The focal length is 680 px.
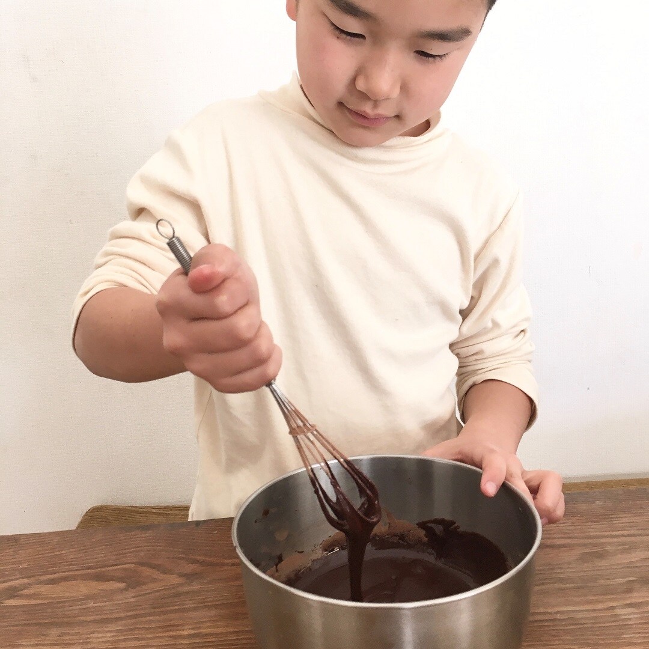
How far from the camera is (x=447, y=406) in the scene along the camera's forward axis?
87 cm

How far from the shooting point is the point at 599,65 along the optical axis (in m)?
1.23

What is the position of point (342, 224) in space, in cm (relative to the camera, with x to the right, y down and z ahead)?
(2, -12, 80)

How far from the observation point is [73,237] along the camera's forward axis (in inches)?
47.2

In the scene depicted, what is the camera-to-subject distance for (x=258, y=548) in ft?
1.73

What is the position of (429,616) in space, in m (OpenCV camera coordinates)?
(0.06, 0.16, 0.36)

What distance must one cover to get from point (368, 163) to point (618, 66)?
699 mm

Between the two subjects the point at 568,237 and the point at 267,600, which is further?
the point at 568,237

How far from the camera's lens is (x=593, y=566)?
1.86 feet

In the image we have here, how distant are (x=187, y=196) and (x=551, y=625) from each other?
0.54m

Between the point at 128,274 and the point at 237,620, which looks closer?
the point at 237,620

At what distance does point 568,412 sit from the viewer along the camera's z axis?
56.7 inches

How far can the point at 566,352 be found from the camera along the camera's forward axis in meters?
1.39

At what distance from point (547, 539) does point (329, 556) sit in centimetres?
20

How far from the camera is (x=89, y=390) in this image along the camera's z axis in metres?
1.29

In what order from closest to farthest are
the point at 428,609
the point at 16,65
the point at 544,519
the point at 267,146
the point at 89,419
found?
the point at 428,609, the point at 544,519, the point at 267,146, the point at 16,65, the point at 89,419

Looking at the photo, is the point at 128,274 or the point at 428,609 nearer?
the point at 428,609

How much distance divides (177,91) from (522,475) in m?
0.86

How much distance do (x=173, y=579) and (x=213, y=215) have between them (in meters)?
0.39

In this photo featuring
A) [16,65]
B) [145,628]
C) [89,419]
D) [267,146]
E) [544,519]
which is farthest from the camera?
[89,419]

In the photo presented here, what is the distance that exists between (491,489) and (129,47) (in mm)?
950

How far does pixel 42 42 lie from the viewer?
110 centimetres

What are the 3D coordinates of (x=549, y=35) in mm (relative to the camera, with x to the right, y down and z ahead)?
(400, -514, 1204)
